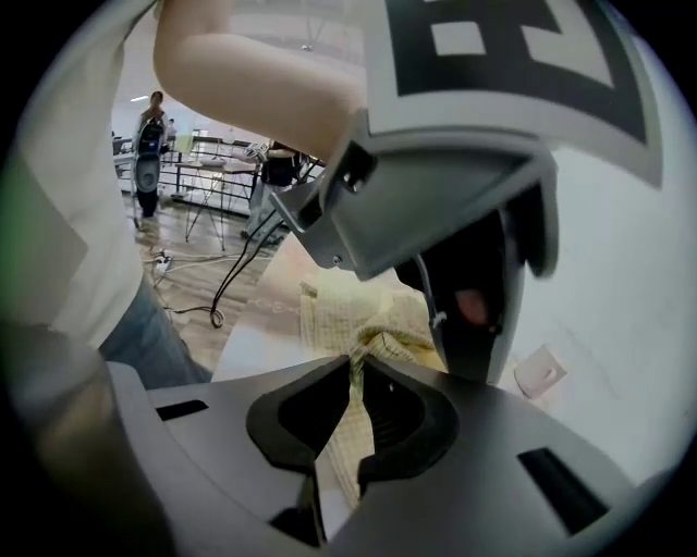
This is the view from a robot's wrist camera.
camera proximity pixel (x=415, y=384) vs pixel (x=278, y=306): Pixel (x=415, y=384).
camera depth of pixel (x=332, y=341): 7 inches.
pixel (x=478, y=375) depth estimate: 3 inches.
farther item, pixel (x=271, y=362) vs pixel (x=429, y=381): Pixel (x=271, y=362).
pixel (x=361, y=247) range from camera: 2 inches.
real distance pixel (x=271, y=362) to pixel (x=278, y=306): 3 inches.
